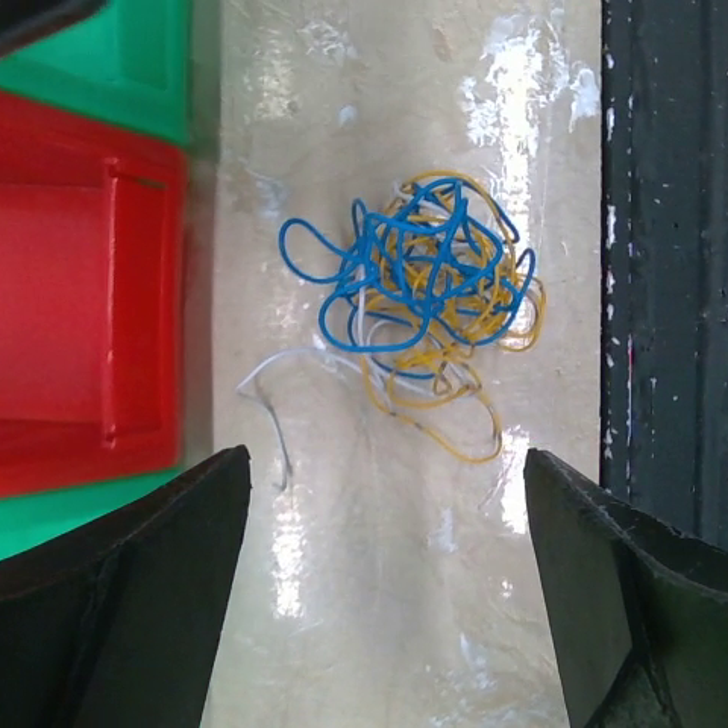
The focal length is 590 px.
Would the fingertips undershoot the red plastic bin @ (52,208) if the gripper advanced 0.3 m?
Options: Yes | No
No
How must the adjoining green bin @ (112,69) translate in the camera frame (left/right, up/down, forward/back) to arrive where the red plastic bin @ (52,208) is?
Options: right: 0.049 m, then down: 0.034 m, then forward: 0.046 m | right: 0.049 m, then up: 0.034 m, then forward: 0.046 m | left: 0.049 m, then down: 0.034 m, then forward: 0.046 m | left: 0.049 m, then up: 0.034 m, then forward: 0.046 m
left: 0.049 m, then down: 0.034 m, then forward: 0.046 m
